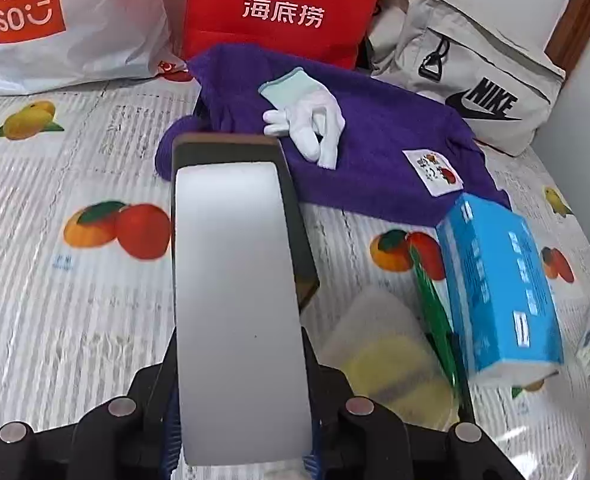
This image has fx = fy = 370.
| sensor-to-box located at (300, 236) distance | 21.4 cm |
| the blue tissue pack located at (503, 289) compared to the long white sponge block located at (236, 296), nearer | the long white sponge block |
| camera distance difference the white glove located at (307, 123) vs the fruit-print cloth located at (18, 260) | 11.3 cm |
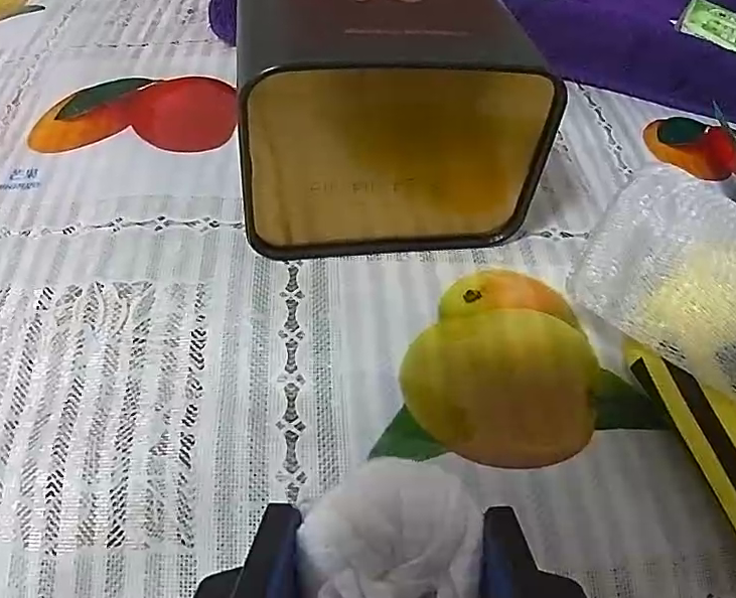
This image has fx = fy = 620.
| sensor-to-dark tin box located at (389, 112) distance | 14.3 cm |
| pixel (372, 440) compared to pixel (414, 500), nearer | pixel (414, 500) |
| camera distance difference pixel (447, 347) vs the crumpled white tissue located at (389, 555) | 5.5 cm |
